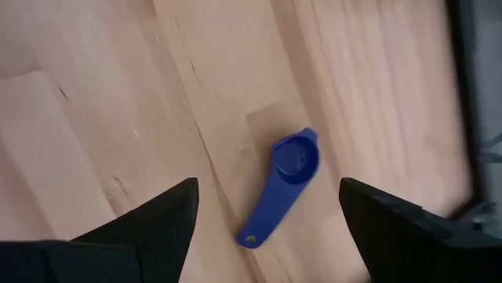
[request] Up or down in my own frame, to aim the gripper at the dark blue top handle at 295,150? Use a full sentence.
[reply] To aim directly at the dark blue top handle at 295,150, the end effector must shift, in its own frame, down.
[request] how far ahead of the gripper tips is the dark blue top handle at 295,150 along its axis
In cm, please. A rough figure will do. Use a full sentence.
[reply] The approach depth from the fingertips to the dark blue top handle at 295,150 is about 15 cm.
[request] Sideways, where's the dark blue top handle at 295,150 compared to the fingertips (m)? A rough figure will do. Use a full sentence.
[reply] The arm's lateral step to align the jaws with the dark blue top handle at 295,150 is 0.04 m right.
